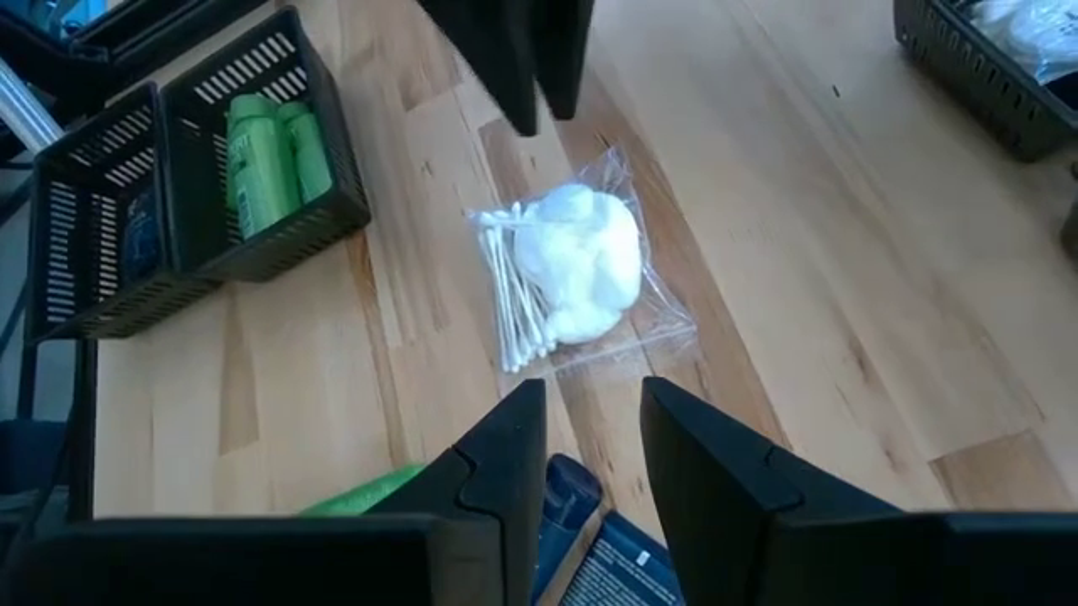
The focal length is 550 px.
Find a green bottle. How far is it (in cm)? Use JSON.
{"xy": [263, 192], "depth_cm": 31.3}
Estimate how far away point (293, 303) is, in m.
0.339
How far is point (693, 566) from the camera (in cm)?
7.8
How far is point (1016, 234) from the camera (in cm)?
22.5
